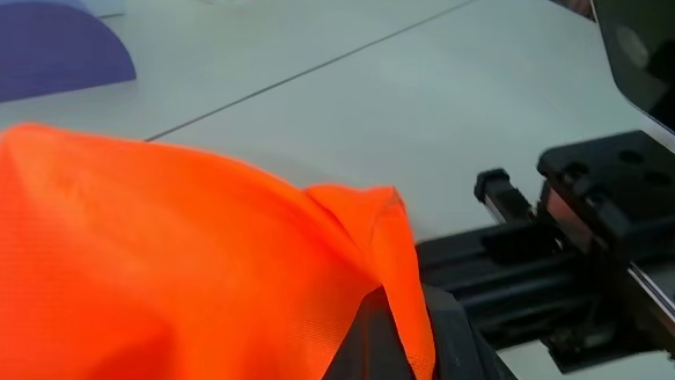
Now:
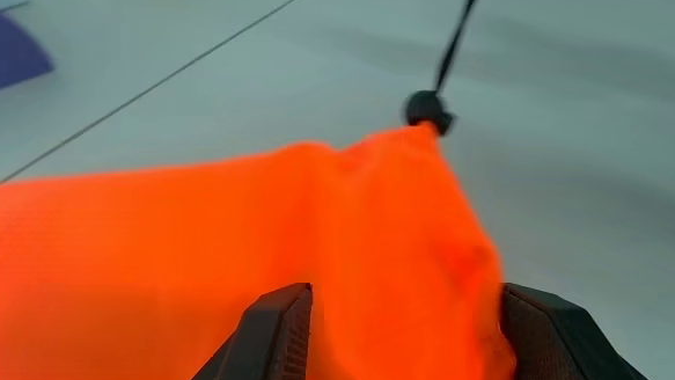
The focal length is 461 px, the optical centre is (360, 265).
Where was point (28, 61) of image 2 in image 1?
[118, 67]
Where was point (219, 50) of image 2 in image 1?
[287, 83]
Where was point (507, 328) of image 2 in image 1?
on the gripper
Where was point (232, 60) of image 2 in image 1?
[297, 95]
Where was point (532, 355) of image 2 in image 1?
on the gripper
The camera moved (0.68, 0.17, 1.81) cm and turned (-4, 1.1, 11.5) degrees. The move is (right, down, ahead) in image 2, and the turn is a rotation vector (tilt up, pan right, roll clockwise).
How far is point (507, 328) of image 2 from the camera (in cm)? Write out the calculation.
Same point in image 1: it moves with the camera, so can't triangulate
Depth ≈ 9.1 cm
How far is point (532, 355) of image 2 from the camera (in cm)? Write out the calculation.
Same point in image 1: it moves with the camera, so can't triangulate
Depth ≈ 8.2 cm
